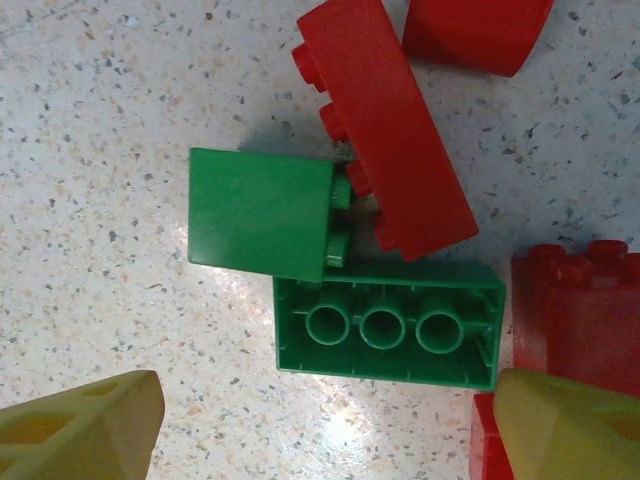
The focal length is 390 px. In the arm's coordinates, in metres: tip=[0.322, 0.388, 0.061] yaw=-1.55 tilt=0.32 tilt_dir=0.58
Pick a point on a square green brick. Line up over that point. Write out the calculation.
Square green brick: pixel (260, 213)
Going straight down, the gripper lands at: (341, 343)
Offset right in the image ≈ -0.020 m
Offset up in the image ≈ 0.040 m
Image right, in the arm's axes = (cos(yaw), sin(yaw)) = (cos(-1.55), sin(-1.55)) = (0.021, -1.000)
Image up, in the arm's axes = (-sin(yaw), cos(yaw)) = (1.000, 0.021)
Move = offset right × image right + offset up × image up = -0.020 × (0.021, -1.000) + 0.040 × (1.000, 0.021) = (0.040, 0.021) m
Target = tip + move = (0.322, 0.388) + (0.040, 0.021) = (0.362, 0.409) m
Distance to move = √(0.040² + 0.021²) = 0.045 m
Lined up before moving (within 0.02 m)? 0.045 ≥ 0.02, so no
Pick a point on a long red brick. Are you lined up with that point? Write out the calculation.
Long red brick: pixel (385, 149)
Going straight down, the gripper lands at: (341, 343)
Offset right in the image ≈ 0.012 m
Offset up in the image ≈ 0.056 m
Image right, in the arm's axes = (cos(yaw), sin(yaw)) = (cos(-1.55), sin(-1.55)) = (0.021, -1.000)
Image up, in the arm's axes = (-sin(yaw), cos(yaw)) = (1.000, 0.021)
Move = offset right × image right + offset up × image up = 0.012 × (0.021, -1.000) + 0.056 × (1.000, 0.021) = (0.056, -0.011) m
Target = tip + move = (0.322, 0.388) + (0.056, -0.011) = (0.378, 0.377) m
Distance to move = √(0.056² + (-0.011)²) = 0.057 m
Lined up (within 0.02 m)? 0.057 ≥ 0.02, so no
